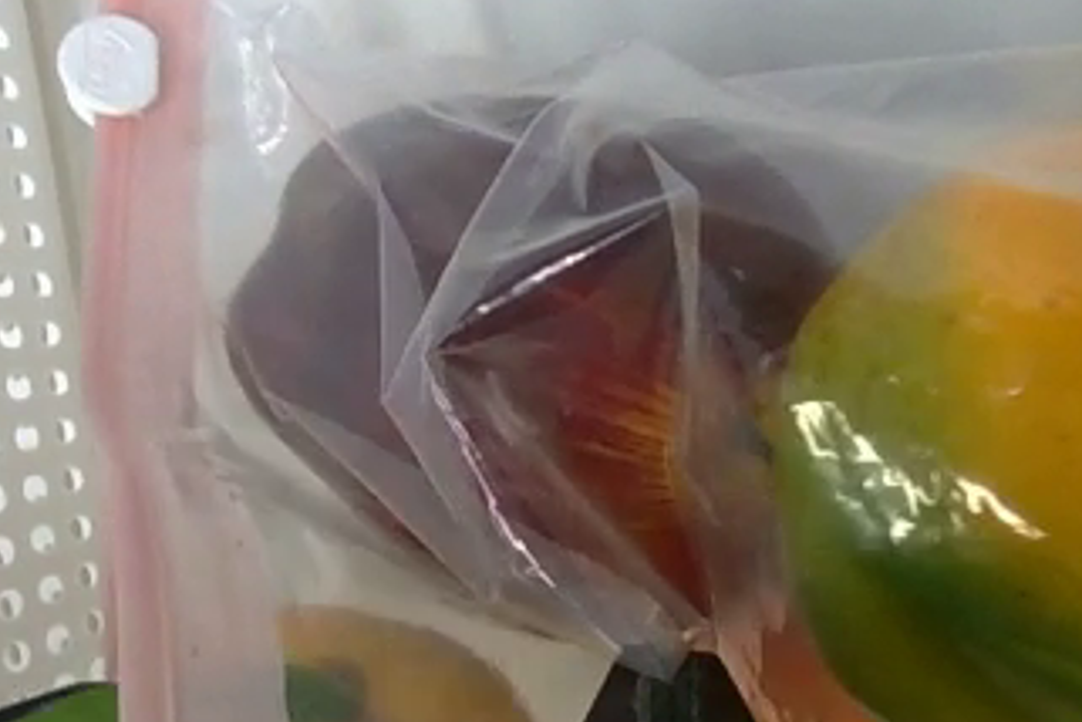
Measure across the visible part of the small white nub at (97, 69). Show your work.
True size ≈ 1.5 cm
Endpoints: (63, 77), (155, 56)
Size in pixels = √((155 - 63)² + (77 - 56)²) = 94 px
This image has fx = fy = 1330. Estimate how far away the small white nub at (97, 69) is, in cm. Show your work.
Distance = focal length · true size / size in pixels = 1330 · 1.5 / 94 = 21.2 cm
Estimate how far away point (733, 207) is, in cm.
16.7
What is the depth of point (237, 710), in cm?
16.9
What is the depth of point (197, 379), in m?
0.194
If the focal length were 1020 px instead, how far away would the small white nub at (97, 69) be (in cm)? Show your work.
Distance = focal length · true size / size in pixels = 1020 · 1.5 / 94 = 16.3 cm
